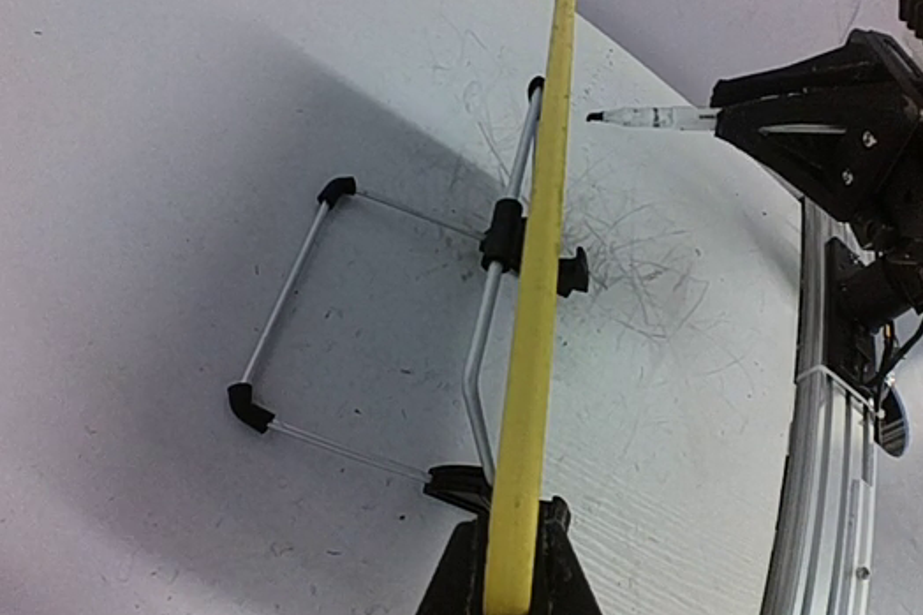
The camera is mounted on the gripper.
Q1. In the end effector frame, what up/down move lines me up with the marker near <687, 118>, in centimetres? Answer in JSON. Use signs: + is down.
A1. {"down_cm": -2.9}

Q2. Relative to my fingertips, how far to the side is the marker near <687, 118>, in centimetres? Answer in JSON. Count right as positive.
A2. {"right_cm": 7.0}

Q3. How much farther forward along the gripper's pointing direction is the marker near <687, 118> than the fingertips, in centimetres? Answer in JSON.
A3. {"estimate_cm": 16.9}

